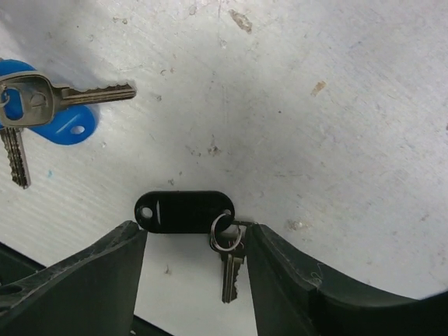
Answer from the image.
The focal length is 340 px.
**Working up from the photo's lower edge, would the black tag located at x=171, y=211 be met sooner than the silver key located at x=47, y=99?**
Yes

**Compared with the right side of the image, does the left side show less or more of the silver key located at x=47, y=99?**
More

**Listing the black tag located at x=171, y=211 and the silver key located at x=47, y=99 by position from left to right, someone accidentally reversed the order. Which ended up last, the silver key located at x=47, y=99 or the black tag located at x=171, y=211?**
The silver key

